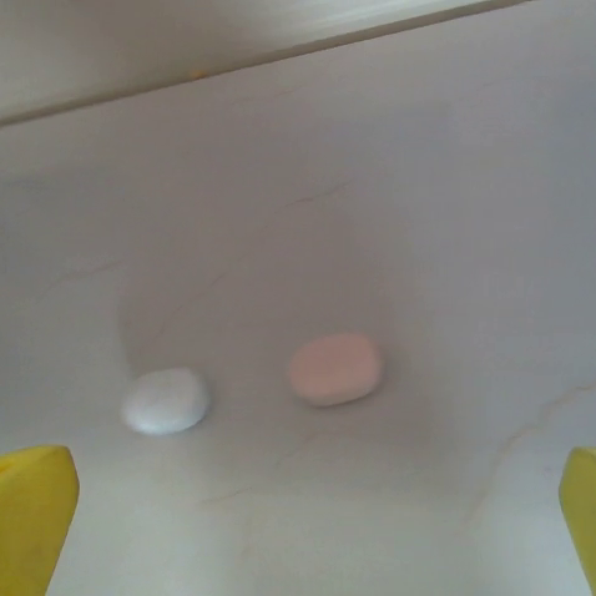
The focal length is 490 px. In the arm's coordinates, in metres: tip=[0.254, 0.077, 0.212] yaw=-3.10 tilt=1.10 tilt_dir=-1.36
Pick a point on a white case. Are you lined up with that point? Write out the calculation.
White case: at (166, 399)
Where the gripper would land if lowered vertically: (438, 572)
Error right in the picture ≈ -0.166 m
Error up in the picture ≈ 0.105 m
Picture right, in the arm's axes = (cos(yaw), sin(yaw)) = (cos(-3.10), sin(-3.10)) = (-0.999, -0.042)
Picture up, in the arm's axes = (-sin(yaw), cos(yaw)) = (0.042, -0.999)
Move = error right × picture right + error up × picture up = -0.166 × (-0.999, -0.042) + 0.105 × (0.042, -0.999) = (0.170, -0.098) m
New position = tip + move = (0.254, 0.077) + (0.170, -0.098) = (0.424, -0.021) m
Length of the move = √(0.170² + (-0.098)²) = 0.196 m
Lined up (within 0.02 m)? 0.196 ≥ 0.02, so no
